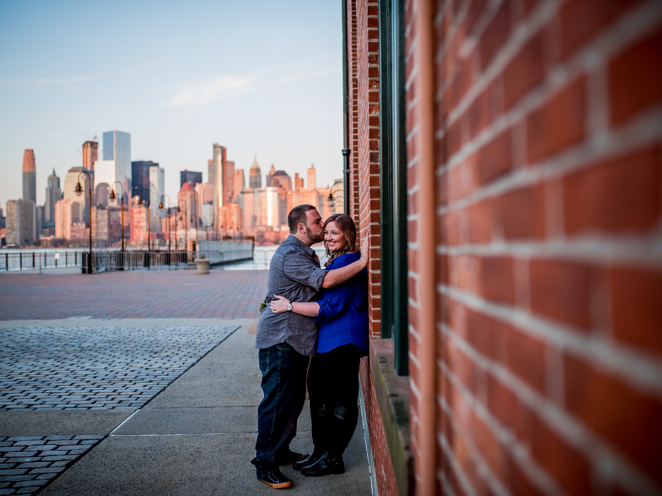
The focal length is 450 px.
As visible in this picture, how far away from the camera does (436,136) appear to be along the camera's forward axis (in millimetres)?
1203

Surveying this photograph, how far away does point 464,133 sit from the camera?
3.08 ft

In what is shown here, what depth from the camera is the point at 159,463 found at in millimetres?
3933

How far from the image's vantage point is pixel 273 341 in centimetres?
373

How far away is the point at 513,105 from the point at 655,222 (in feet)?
1.14

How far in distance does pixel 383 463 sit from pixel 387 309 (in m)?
1.09

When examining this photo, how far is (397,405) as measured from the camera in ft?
6.58

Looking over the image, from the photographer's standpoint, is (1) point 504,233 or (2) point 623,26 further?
(1) point 504,233

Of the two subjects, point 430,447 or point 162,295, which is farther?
point 162,295

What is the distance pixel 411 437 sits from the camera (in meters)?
1.62

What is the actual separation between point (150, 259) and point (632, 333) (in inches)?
1399

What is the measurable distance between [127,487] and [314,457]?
150 cm

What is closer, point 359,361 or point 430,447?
point 430,447

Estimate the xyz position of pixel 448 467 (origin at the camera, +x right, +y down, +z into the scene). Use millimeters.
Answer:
(296, 551, 1126)

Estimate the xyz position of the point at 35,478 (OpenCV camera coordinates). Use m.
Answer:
(-2.38, 1.86, 3.69)

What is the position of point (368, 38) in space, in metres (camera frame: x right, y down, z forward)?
(0.31, -1.72, 3.70)

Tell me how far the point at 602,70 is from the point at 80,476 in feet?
14.7

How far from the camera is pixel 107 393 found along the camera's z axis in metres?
5.74

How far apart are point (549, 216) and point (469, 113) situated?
0.40m

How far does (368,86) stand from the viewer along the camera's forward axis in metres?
3.64

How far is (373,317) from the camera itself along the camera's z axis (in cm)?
349

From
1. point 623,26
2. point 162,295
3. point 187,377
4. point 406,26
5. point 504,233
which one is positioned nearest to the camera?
point 623,26

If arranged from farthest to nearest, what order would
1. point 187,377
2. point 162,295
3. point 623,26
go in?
point 162,295
point 187,377
point 623,26
